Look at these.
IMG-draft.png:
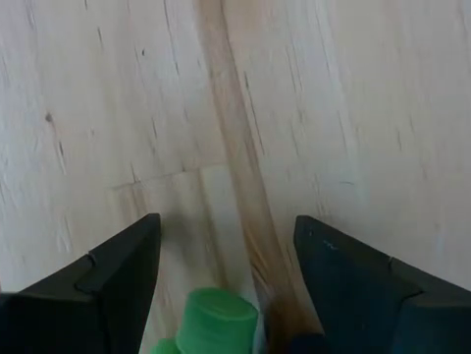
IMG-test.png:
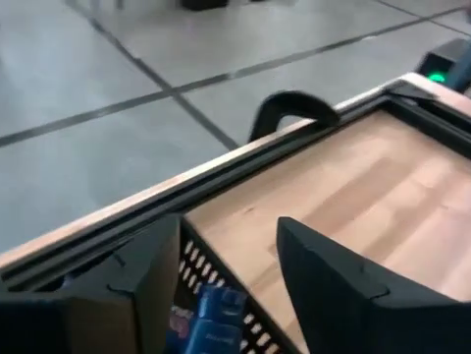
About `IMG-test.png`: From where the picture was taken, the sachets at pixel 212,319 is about 0.17 metres away.
